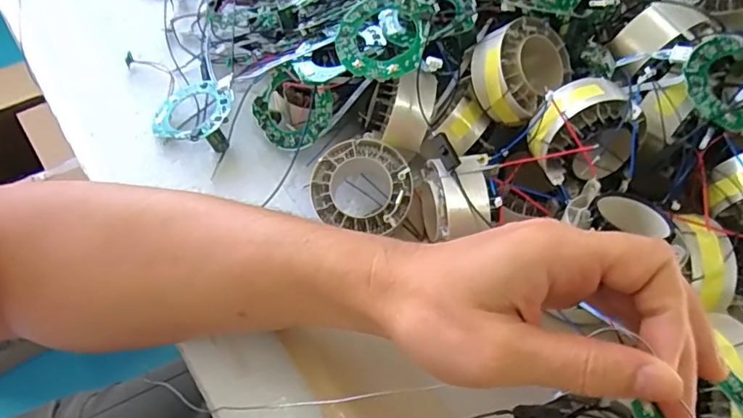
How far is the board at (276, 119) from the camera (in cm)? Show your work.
Opposite edges: (262, 92), (325, 131)
True size ≈ 5.6 cm
Apparent size = √((325 - 262)² + (131 - 92)²) = 74 px
Focal length ≈ 530 px
Distance = focal length × true size / apparent size = 530 × 5.6 / 74 = 40.1 cm
